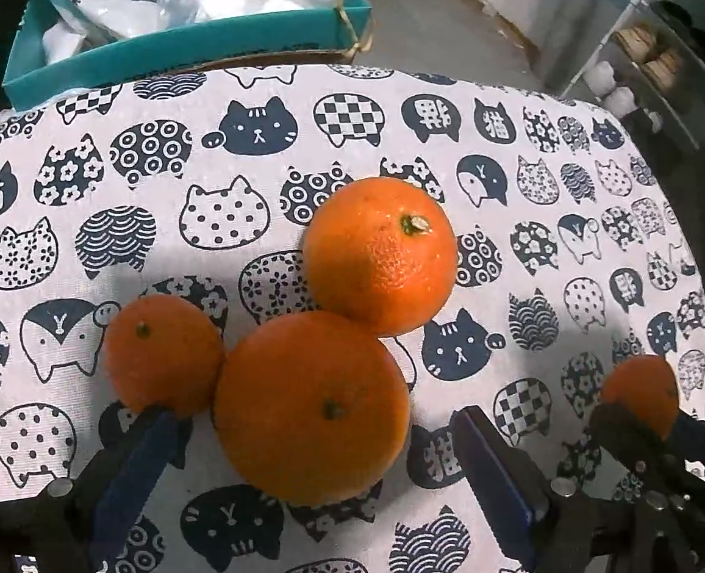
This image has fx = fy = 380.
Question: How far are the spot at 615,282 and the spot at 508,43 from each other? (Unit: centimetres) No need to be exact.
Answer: Around 141 centimeters

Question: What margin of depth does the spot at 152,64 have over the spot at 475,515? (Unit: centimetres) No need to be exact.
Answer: Around 10 centimeters

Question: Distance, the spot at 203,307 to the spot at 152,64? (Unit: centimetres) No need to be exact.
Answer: Around 24 centimeters

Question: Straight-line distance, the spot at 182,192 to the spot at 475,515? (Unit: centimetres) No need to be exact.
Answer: Around 21 centimeters

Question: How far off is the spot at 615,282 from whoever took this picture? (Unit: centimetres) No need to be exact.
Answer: Around 22 centimeters

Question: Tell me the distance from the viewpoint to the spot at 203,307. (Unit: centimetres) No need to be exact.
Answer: Around 15 centimeters

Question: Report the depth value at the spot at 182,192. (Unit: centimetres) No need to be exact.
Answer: Around 16 centimeters

